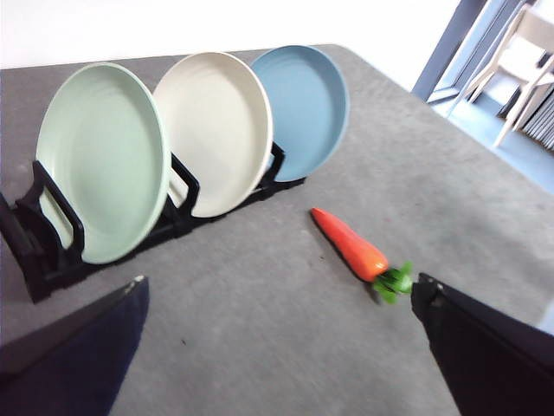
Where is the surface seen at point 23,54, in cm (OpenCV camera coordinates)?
(-41.8, -24.9, 63.3)

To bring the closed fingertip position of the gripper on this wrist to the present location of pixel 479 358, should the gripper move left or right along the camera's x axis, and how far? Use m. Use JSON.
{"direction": "right", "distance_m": 0.049}

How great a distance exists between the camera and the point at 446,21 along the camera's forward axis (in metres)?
1.403

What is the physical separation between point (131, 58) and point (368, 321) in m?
0.646

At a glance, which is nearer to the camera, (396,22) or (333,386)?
(333,386)

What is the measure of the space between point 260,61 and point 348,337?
0.407m

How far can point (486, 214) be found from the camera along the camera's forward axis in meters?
0.712

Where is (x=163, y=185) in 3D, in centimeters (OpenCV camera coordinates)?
(-11.3, -2.2, 36.9)

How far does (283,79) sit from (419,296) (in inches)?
20.13

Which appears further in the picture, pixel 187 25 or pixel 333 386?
pixel 187 25

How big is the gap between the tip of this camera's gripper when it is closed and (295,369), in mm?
313

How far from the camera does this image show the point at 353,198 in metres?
0.637

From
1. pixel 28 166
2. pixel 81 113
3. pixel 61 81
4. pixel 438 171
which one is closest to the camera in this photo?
pixel 81 113

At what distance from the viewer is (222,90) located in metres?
0.488

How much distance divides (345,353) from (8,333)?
34.0 cm

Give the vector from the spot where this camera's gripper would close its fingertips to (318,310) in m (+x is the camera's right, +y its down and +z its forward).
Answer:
(0.042, 0.095, 0.337)

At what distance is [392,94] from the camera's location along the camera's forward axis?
0.951 m

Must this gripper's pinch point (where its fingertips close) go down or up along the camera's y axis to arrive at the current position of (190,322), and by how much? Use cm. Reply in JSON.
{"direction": "down", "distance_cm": 9.5}

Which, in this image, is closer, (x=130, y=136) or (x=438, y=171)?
(x=130, y=136)

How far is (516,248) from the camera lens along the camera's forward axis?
0.667 meters

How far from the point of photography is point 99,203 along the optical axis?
437mm

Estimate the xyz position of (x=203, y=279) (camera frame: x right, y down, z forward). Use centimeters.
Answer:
(-9.3, 8.3, 45.8)

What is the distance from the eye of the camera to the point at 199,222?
0.497m

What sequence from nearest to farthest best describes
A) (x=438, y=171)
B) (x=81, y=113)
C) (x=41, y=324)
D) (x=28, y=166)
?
(x=41, y=324) < (x=81, y=113) < (x=28, y=166) < (x=438, y=171)

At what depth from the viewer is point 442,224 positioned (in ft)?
2.153

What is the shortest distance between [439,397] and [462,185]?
44.1cm

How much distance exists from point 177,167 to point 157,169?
8.5cm
